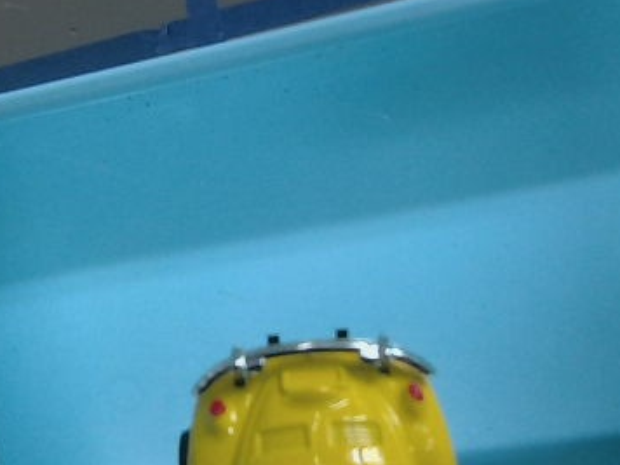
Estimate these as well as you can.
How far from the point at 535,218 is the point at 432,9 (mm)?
127 mm.

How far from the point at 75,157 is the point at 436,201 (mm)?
126 mm.

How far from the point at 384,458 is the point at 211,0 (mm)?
182 mm.

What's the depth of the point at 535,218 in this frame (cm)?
27.9 cm.

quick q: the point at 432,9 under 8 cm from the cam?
Nope.

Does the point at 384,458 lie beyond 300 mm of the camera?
Nope.

